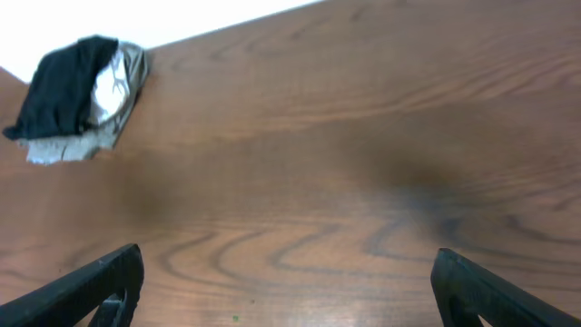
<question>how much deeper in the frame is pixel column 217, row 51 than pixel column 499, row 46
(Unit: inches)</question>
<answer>8.9 inches.</answer>
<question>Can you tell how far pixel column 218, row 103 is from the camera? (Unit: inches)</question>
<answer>24.3 inches.</answer>
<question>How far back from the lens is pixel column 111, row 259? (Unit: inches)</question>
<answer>3.2 inches.</answer>
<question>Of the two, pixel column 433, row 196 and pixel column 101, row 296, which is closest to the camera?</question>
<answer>Pixel column 101, row 296.</answer>
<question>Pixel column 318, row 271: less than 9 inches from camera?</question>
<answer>No.</answer>
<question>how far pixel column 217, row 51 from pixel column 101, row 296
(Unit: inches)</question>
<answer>27.7 inches.</answer>
